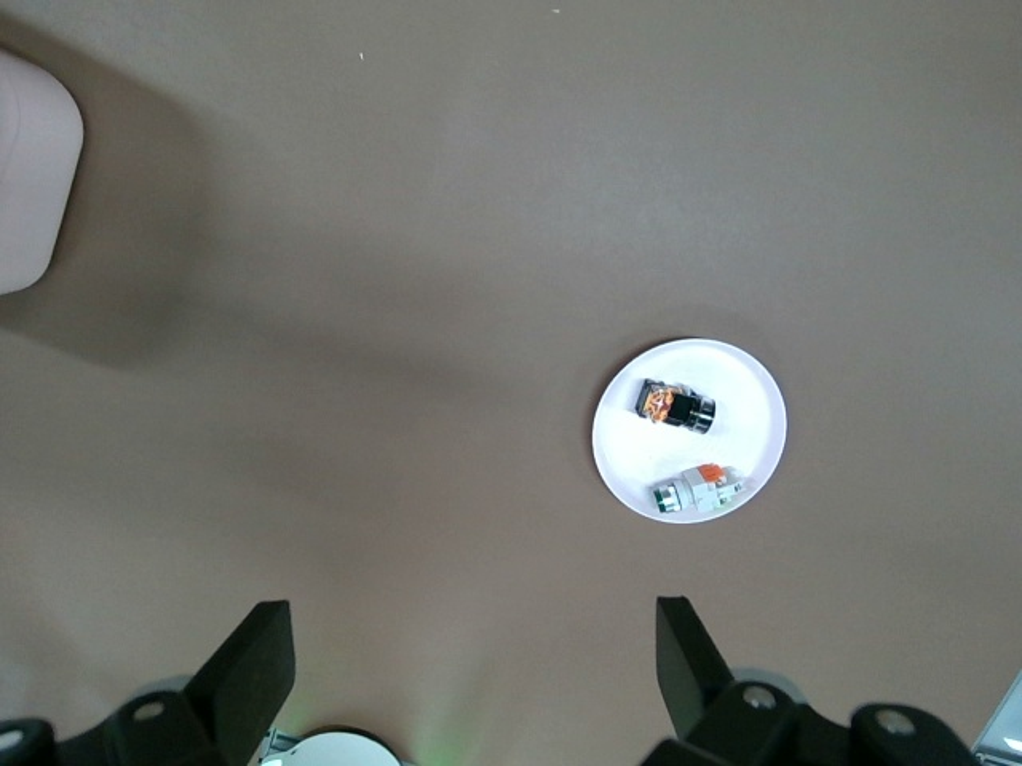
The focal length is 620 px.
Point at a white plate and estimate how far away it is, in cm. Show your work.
Position in the image: (636, 450)
Edge pixels: (593, 430), (784, 430)
Apparent size = 784 - 593 = 191 px
Real size ≈ 18.4 cm
Distance = focal length * real size / apparent size = 620 * 18.4 / 191 = 59.7 cm
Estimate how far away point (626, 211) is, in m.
0.553
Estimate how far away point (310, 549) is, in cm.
63.7
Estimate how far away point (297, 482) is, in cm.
61.9
